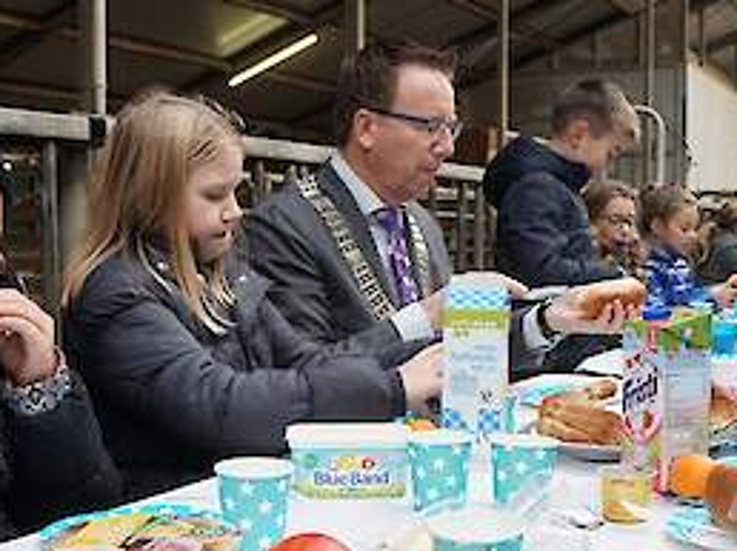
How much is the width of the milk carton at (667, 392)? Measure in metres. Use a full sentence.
The true width of the milk carton at (667, 392) is 0.095 m.
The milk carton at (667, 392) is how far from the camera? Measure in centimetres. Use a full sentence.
The milk carton at (667, 392) appears at a camera distance of 177.4 cm.
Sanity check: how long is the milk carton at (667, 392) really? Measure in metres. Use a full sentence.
Based on the photo, the length of the milk carton at (667, 392) is estimated at 0.205 m.
